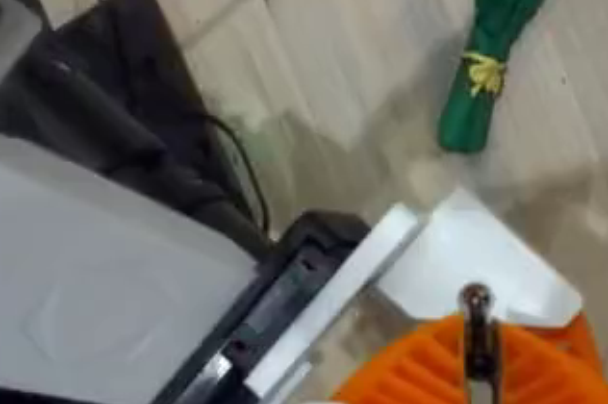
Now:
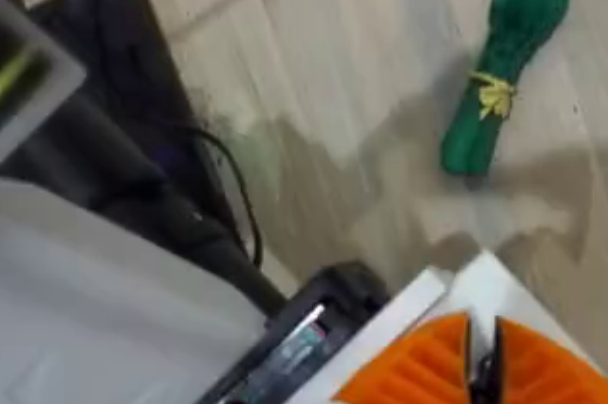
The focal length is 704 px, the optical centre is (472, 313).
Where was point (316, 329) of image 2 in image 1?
[302, 269]
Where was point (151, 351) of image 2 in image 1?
[154, 292]
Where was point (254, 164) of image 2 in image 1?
[267, 156]
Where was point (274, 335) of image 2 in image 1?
[264, 278]
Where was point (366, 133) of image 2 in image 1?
[368, 120]
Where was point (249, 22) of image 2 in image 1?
[253, 24]
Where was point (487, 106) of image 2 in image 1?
[478, 83]
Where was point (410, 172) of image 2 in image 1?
[411, 153]
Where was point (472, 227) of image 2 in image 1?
hidden
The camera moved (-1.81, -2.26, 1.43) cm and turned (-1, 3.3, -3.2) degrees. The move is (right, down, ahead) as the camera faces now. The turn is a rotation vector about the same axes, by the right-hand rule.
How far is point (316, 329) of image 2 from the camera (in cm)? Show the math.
In image 1: (302, 269)
Lens distortion: small
Without the rotation = (302, 269) rotated by (1, -3.3, 3.2) degrees = (261, 245)
Disparity in y = 245 - 329 = -84 px
Pixels from centre = 245 - 313 = -68 px
Depth = (focal length · move down - pixels from centre · move ahead) / disparity = (704 · (-2.26) - (-68) · 1.43) / (-84) = (-1591.04 - (-97.24)) / (-84) = -1493.8 / (-84) = 17.8 cm
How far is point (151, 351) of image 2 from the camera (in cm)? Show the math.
In image 1: (154, 292)
Lens distortion: small
Without the rotation = (154, 292) rotated by (1, -3.3, 3.2) degrees = (106, 260)
Disparity in y = 260 - 351 = -91 px
Pixels from centre = 260 - 313 = -53 px
Depth = (focal length · move down - pixels from centre · move ahead) / disparity = (704 · (-2.26) - (-53) · 1.43) / (-91) = (-1591.04 - (-75.79)) / (-91) = -1515.25 / (-91) = 16.7 cm
